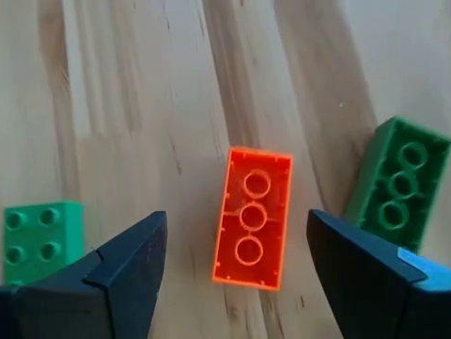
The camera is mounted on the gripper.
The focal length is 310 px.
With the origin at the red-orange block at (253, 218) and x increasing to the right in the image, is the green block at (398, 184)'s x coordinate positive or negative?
positive
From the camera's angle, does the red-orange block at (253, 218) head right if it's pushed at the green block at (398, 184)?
yes
